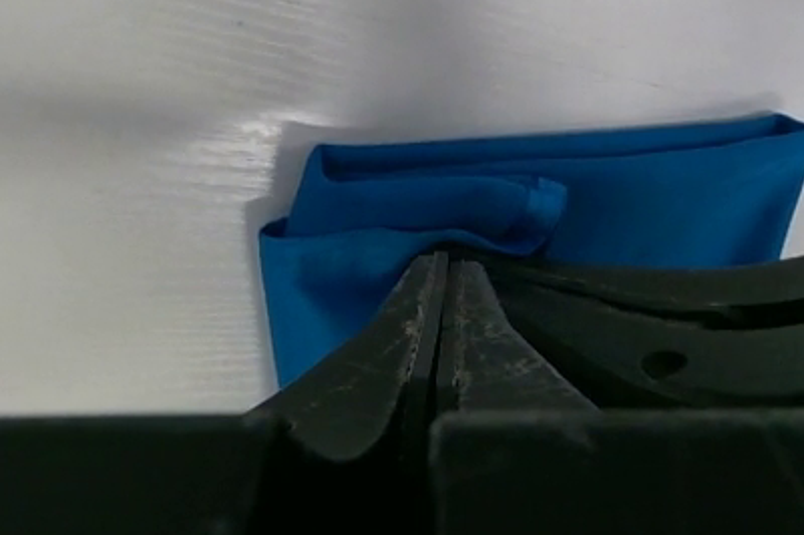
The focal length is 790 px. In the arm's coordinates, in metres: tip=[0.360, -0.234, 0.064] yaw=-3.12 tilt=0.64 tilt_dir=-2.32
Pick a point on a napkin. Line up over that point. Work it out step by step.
Napkin: at (676, 196)
Where the gripper would land: (365, 183)
Gap right in the image ≈ 0.100 m
Gap up in the image ≈ -0.027 m
Image right, in the arm's axes = (cos(yaw), sin(yaw)) = (cos(-3.12), sin(-3.12)) = (-1.000, -0.022)
Image up, in the arm's axes = (-sin(yaw), cos(yaw)) = (0.022, -1.000)
Move = gap right × image right + gap up × image up = 0.100 × (-1.000, -0.022) + (-0.027) × (0.022, -1.000) = (-0.101, 0.025) m
Goal = tip + move = (0.360, -0.234) + (-0.101, 0.025) = (0.259, -0.209) m
Length of the move = √((-0.101)² + 0.025²) = 0.104 m
Lined up to begin with (within 0.02 m)? 0.104 ≥ 0.02, so no
